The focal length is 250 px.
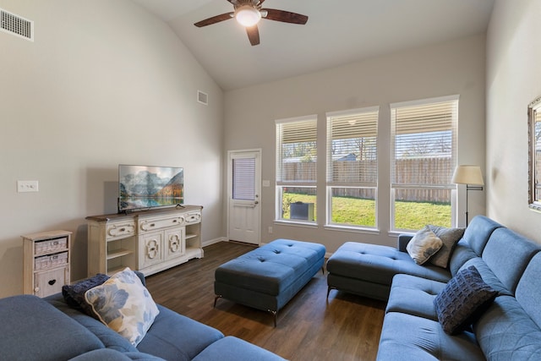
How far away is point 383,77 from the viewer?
155 inches

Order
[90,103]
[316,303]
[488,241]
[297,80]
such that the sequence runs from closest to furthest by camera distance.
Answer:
[488,241] < [316,303] < [90,103] < [297,80]

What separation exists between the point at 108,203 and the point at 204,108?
2.57 m

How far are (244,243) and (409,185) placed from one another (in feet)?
10.9

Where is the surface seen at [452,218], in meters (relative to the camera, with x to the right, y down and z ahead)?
(2.62, 0.55, 3.54)

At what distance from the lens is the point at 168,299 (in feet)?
9.48

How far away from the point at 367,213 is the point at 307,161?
1402mm

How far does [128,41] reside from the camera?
3.81 metres

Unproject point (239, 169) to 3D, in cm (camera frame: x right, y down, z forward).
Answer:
(-68, -24, 544)

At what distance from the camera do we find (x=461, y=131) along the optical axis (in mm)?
3457

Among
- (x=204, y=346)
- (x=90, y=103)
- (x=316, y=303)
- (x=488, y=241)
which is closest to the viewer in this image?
(x=204, y=346)

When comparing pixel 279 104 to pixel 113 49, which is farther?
pixel 279 104

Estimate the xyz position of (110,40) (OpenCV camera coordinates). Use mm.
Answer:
(-2326, -2038, 3582)

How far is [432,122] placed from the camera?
12.0 ft

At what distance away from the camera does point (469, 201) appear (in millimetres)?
3410

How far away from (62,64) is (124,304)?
3300mm

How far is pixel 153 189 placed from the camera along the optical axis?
12.3 ft

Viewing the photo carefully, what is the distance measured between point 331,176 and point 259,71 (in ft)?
8.09

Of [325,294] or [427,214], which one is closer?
[325,294]

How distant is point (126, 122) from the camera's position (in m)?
3.81

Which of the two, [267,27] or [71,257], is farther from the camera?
[267,27]

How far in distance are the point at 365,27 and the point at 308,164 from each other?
2306 mm

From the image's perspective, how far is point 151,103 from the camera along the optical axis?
414 centimetres
